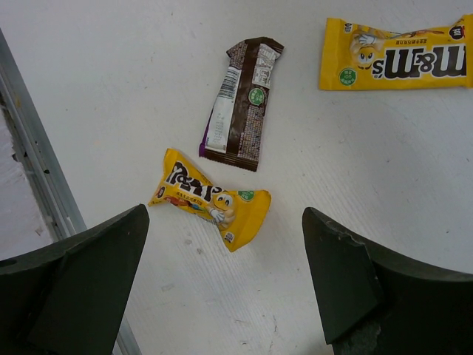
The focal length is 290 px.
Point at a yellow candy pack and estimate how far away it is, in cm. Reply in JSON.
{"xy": [237, 212], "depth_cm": 25.5}
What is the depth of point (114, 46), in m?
0.336
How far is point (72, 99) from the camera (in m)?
0.340
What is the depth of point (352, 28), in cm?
27.0
